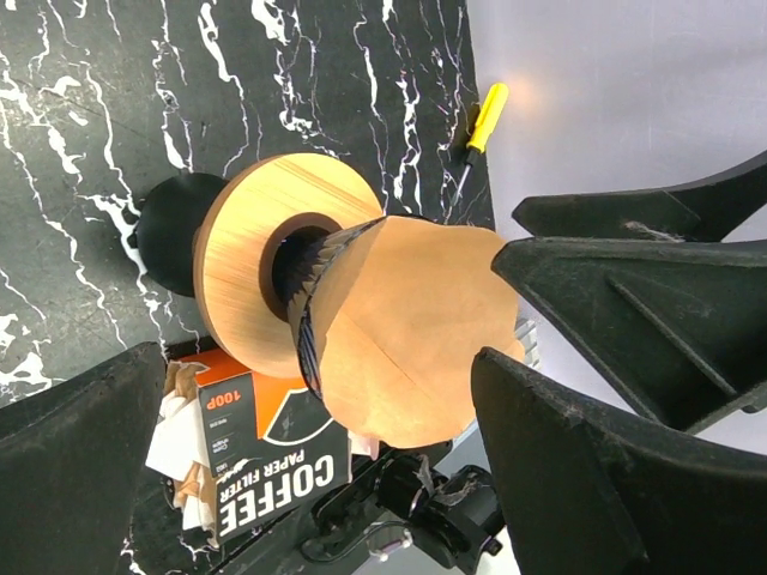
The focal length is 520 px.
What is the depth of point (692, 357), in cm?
16.0
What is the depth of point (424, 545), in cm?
48.8
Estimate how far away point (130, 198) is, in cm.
35.3
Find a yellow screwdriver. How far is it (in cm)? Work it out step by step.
Location: (493, 104)
Edge pixels: (449, 206), (503, 82)
Size in pixels = sqrt((503 - 449)^2 + (206 - 82)^2) = 135 px
Physical size ≈ 14.4 cm
Depth = focal length * physical size / size in pixels = 520 * 14.4 / 135 = 55.5 cm
